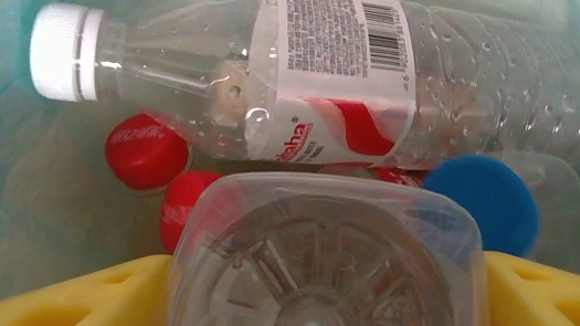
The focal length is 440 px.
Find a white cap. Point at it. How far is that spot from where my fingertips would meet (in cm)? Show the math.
Where the fingertips would meet: at (322, 276), depth ≈ 9.3 cm
White cap: at (65, 32), depth ≈ 13.5 cm
Forward = object depth - fingertip depth = 13.5 - 9.3 = 4.2 cm
Right of the fingertips ≈ -8.0 cm
Down from the fingertips ≈ -6.0 cm
Straight-line distance = sqrt(forward^2 + right^2 + down^2) = sqrt(4.2^2 + (-8.0)^2 + (-6.0)^2) = 10.8 cm
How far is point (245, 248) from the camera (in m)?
0.077
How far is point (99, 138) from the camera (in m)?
0.175
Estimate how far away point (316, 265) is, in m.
0.077
